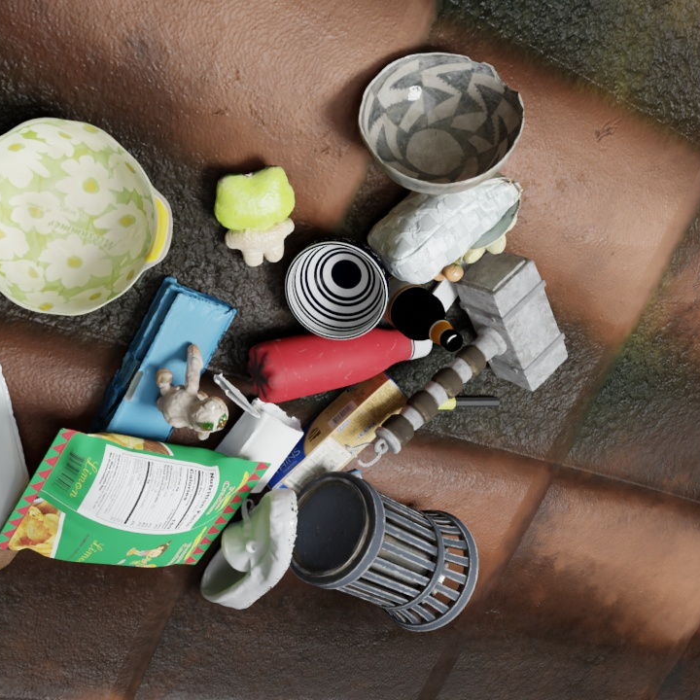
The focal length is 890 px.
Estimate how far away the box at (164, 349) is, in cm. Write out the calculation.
Opposite edges: (202, 292), (129, 434)
Physical span across the line of sight ≈ 18.4 cm
Span in pixels = sqrt((202 - 129)^2 + (434 - 292)^2) = 160 px
Distance from the camera = focal length * physical span / span in pixels = 890 * 18.4 / 160 = 102.3 cm
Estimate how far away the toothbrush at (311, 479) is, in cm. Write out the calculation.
Opposite edges: (241, 505), (361, 471)
Physical span across the line of sight ≈ 16.5 cm
Span in pixels = sqrt((361 - 241)^2 + (505 - 471)^2) = 125 px
Distance from the camera = focal length * physical span / span in pixels = 890 * 16.5 / 125 = 117.5 cm
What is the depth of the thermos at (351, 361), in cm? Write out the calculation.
Opposite edges: (253, 384), (431, 342)
Physical span across the line of sight ≈ 22.3 cm
Span in pixels = sqrt((431 - 253)^2 + (384 - 342)^2) = 183 px
Distance from the camera = focal length * physical span / span in pixels = 890 * 22.3 / 183 = 108.5 cm
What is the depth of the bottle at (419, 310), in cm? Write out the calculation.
Opposite edges: (384, 315), (464, 340)
Physical span across the line of sight ≈ 9.8 cm
Span in pixels = sqrt((464 - 384)^2 + (340 - 315)^2) = 84 px
Distance from the camera = focal length * physical span / span in pixels = 890 * 9.8 / 84 = 103.8 cm
